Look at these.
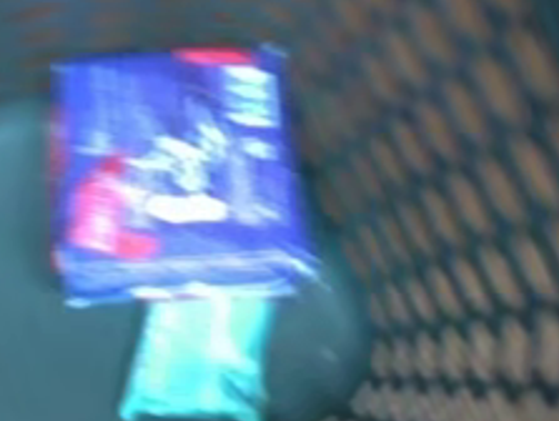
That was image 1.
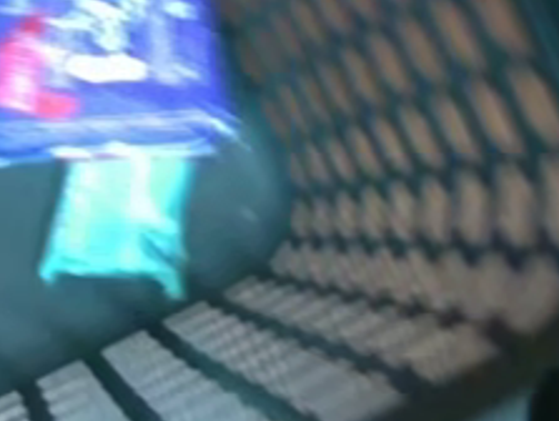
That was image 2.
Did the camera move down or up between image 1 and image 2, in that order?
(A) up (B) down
B
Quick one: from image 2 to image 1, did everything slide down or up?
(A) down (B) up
A
